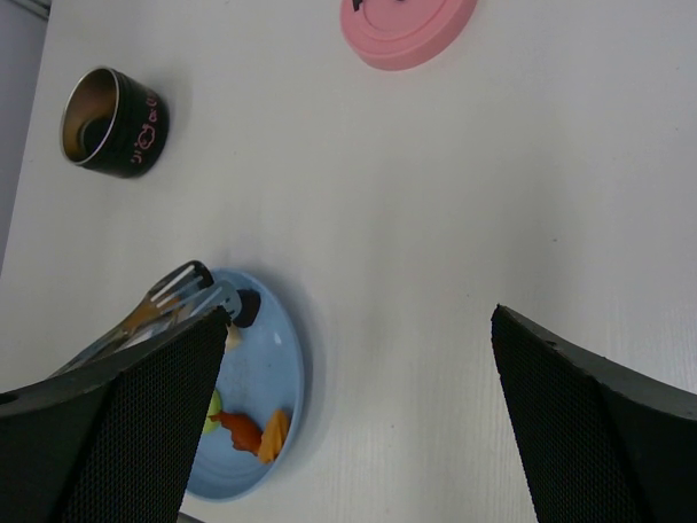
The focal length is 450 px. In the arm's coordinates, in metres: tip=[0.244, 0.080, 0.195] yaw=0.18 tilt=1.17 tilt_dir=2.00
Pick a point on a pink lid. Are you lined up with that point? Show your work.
Pink lid: at (408, 17)
Where the gripper would land if lowered vertically: (495, 335)
Offset right in the image ≈ -0.048 m
Offset up in the image ≈ 0.255 m
Image right, in the arm's axes = (cos(yaw), sin(yaw)) = (cos(0.18), sin(0.18)) = (0.984, 0.179)
Image up, in the arm's axes = (-sin(yaw), cos(yaw)) = (-0.179, 0.984)
Move = offset right * image right + offset up * image up = -0.048 * (0.984, 0.179) + 0.255 * (-0.179, 0.984) = (-0.093, 0.242) m
Goal = tip + move = (0.244, 0.080) + (-0.093, 0.242) = (0.151, 0.322) m
Distance to move = sqrt((-0.093)^2 + 0.242^2) = 0.259 m
Lined up (within 0.02 m)? 0.259 >= 0.02, so no
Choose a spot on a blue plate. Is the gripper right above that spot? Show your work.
Blue plate: at (260, 380)
Where the gripper would land if lowered vertically: (495, 335)
Offset right in the image ≈ -0.208 m
Offset up in the image ≈ -0.035 m
Image right, in the arm's axes = (cos(yaw), sin(yaw)) = (cos(0.18), sin(0.18)) = (0.984, 0.179)
Image up, in the arm's axes = (-sin(yaw), cos(yaw)) = (-0.179, 0.984)
Move = offset right * image right + offset up * image up = -0.208 * (0.984, 0.179) + (-0.035) * (-0.179, 0.984) = (-0.198, -0.072) m
Goal = tip + move = (0.244, 0.080) + (-0.198, -0.072) = (0.046, 0.008) m
Distance to move = sqrt((-0.198)^2 + (-0.072)^2) = 0.211 m
Lined up (within 0.02 m)? 0.211 >= 0.02, so no
